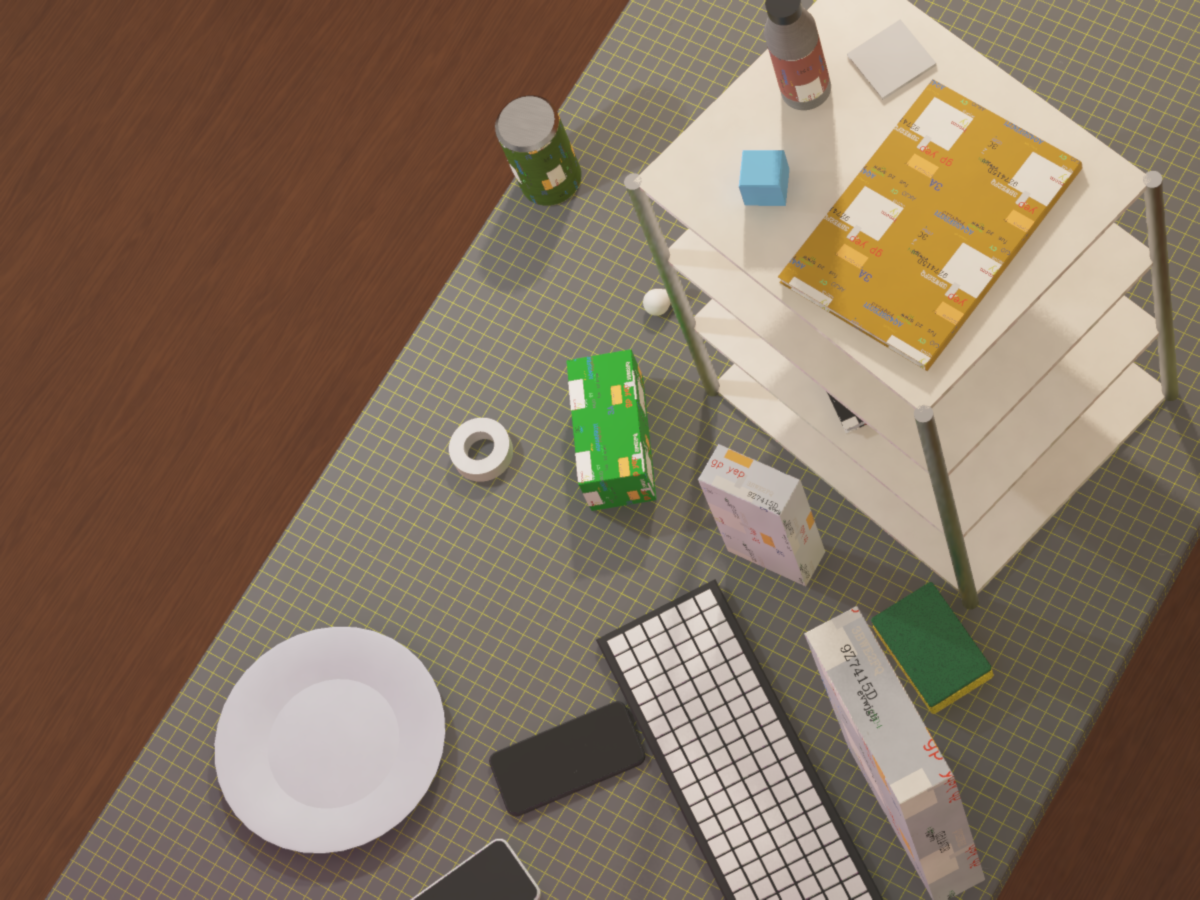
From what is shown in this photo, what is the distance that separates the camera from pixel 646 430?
3168mm

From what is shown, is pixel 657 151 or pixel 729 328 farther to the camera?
pixel 657 151

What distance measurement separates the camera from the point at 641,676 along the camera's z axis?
10.056ft

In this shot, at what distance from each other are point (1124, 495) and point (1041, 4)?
22.02 inches

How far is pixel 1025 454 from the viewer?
9.641 feet

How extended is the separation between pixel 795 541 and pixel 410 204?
147.5cm

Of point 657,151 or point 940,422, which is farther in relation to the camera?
point 657,151

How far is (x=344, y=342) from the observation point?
4278 millimetres

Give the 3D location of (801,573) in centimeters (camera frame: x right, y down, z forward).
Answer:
(19.3, 11.8, 305.9)

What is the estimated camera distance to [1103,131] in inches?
127.06

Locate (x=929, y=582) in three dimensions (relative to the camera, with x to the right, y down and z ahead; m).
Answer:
(0.313, 0.126, 3.038)

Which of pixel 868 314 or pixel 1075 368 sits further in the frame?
pixel 1075 368

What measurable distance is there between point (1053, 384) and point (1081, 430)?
0.470 ft

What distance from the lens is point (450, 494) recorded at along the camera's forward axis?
3204 millimetres

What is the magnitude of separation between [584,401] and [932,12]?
1.879ft

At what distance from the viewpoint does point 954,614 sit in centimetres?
302.0

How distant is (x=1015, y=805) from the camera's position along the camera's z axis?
2.96 meters
